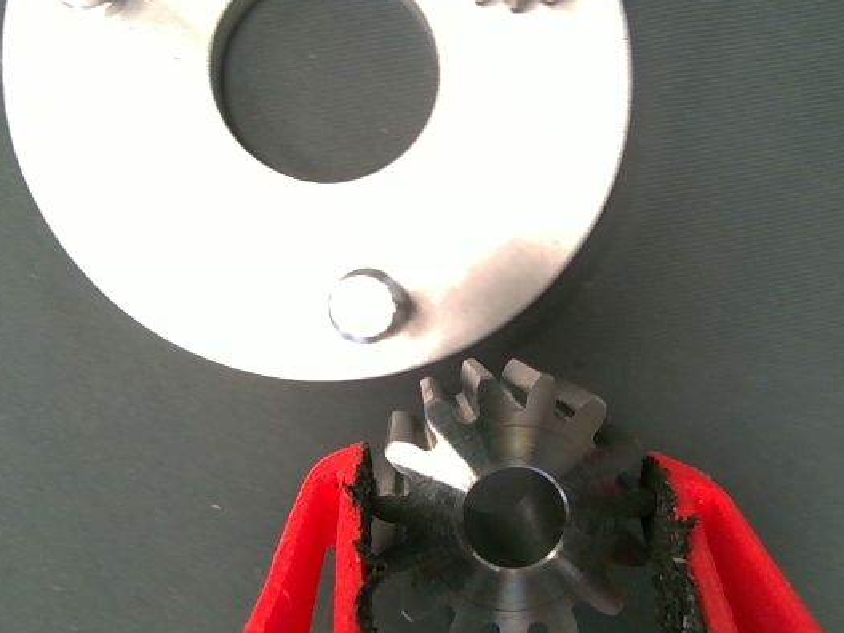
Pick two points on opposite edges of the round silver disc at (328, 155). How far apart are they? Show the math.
Physical size ≈ 13.0 cm
Opposite edges: (18, 155), (619, 155)
Apparent size = 619 - 18 = 601 px
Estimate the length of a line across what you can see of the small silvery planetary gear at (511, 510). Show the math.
Physical size ≈ 3.7 cm
Opposite edges: (377, 506), (639, 514)
Apparent size = sqrt((639 - 377)^2 + (514 - 506)^2) = 262 px
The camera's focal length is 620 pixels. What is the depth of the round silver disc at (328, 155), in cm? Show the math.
Depth = focal length * physical size / apparent size = 620 * 13.0 / 601 = 13.4 cm
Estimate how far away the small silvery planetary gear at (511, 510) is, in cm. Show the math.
Depth = focal length * physical size / apparent size = 620 * 3.7 / 262 = 8.8 cm
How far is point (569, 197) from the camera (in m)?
0.139
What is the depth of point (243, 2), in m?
0.136
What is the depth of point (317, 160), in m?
0.140
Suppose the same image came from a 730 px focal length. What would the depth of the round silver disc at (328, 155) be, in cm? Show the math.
Depth = focal length * physical size / apparent size = 730 * 13.0 / 601 = 15.8 cm
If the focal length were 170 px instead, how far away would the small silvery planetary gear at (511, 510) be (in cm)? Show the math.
Depth = focal length * physical size / apparent size = 170 * 3.7 / 262 = 2.4 cm
